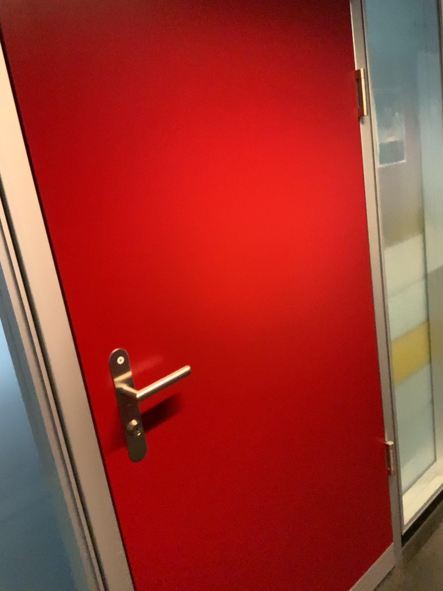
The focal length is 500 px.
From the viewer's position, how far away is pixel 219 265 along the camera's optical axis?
3.57ft

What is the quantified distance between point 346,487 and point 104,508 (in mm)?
849

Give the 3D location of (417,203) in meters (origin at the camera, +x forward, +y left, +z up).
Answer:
(1.86, -0.74, 0.32)

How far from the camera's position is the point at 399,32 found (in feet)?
5.53

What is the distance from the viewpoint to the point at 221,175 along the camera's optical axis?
1.07 m

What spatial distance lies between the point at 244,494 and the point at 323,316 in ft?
1.64

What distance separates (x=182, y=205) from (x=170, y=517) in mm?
658

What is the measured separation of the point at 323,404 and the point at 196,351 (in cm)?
51

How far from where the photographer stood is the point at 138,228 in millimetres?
943

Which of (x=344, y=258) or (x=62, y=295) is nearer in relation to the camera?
(x=62, y=295)

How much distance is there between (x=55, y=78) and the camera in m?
0.81

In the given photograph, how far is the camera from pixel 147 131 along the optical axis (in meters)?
0.94

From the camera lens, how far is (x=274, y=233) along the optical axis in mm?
1195

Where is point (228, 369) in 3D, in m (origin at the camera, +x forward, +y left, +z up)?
(1.13, -0.02, -0.18)

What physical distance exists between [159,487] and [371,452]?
841mm

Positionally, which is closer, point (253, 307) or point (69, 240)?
point (69, 240)

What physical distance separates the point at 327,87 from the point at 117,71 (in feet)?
2.05

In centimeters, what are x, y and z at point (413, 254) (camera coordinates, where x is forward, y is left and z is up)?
(184, -71, 13)

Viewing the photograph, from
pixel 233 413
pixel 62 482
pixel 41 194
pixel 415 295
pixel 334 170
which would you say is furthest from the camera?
pixel 415 295

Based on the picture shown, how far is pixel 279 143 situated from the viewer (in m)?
1.18

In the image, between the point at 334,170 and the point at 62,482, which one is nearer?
the point at 62,482

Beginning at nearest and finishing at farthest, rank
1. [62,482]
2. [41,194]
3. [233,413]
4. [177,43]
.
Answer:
1. [41,194]
2. [62,482]
3. [177,43]
4. [233,413]

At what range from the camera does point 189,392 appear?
3.48ft
